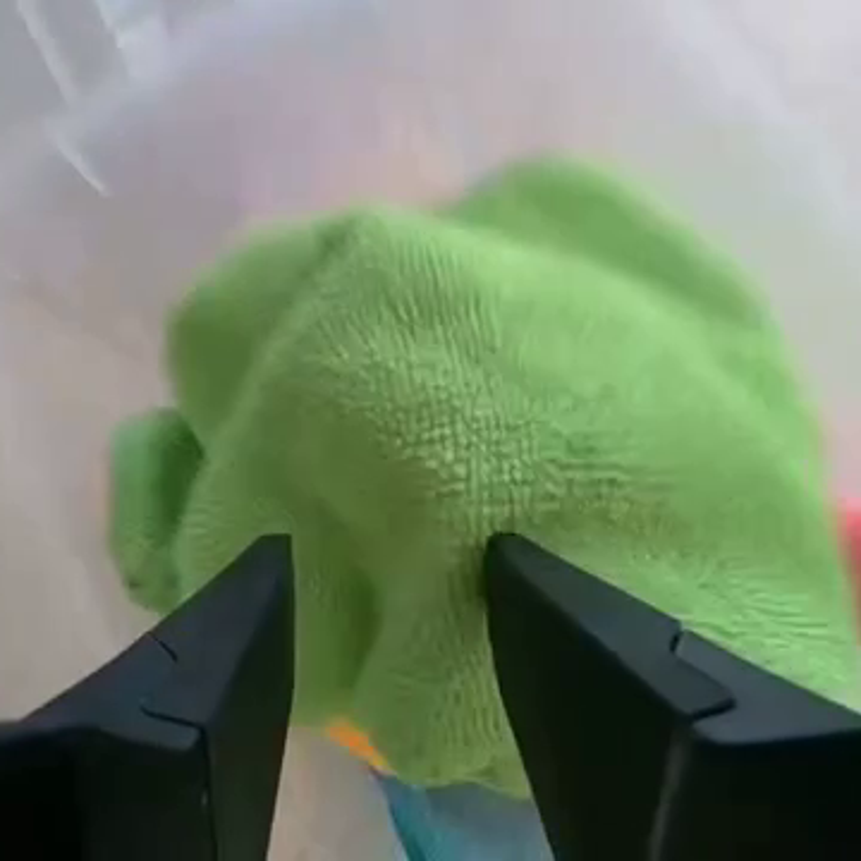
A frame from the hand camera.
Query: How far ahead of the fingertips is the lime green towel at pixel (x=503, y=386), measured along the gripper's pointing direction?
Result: Around 0.8 centimeters forward.
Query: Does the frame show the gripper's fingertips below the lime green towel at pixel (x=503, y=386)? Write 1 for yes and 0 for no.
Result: 1.
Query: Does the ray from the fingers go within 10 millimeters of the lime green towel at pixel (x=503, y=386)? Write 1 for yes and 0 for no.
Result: 0
